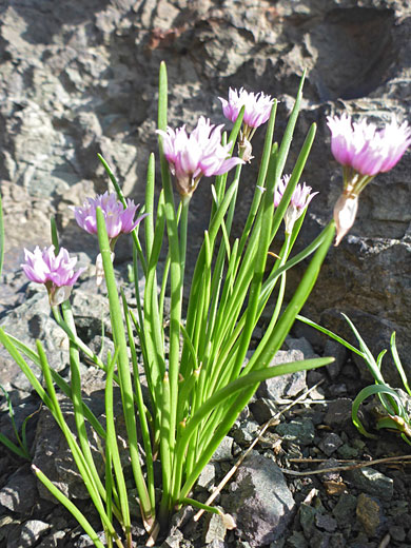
From where the picture was taken, the gray rock at <259, 501> is about 319 millimeters away.
The longest measurement of the green stem at <124, 369> is around 156 millimeters.
The real width of the green stem at <124, 369> is roughly 5 millimeters.
The real width of the gray rock at <259, 501> is roughly 38 millimeters.
Side to side, the width of the pink flower at <196, 154> is about 35 millimeters.
In camera coordinates, the green stem at <124, 369> has a depth of 289 millimeters.
